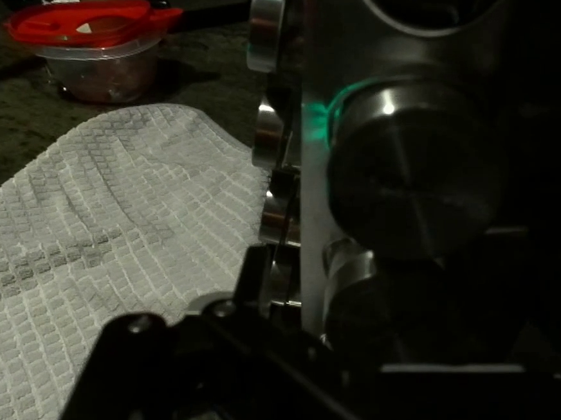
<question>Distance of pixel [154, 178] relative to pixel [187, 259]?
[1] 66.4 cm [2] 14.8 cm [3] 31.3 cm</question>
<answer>[2]</answer>
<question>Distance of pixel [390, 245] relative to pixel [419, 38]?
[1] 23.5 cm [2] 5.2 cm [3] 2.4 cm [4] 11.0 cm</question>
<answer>[2]</answer>
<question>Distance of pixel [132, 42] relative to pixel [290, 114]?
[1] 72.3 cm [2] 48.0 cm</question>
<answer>[2]</answer>
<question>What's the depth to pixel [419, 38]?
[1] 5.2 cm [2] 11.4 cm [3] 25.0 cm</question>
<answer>[2]</answer>
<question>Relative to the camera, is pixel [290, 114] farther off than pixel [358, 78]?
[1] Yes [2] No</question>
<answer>[1]</answer>
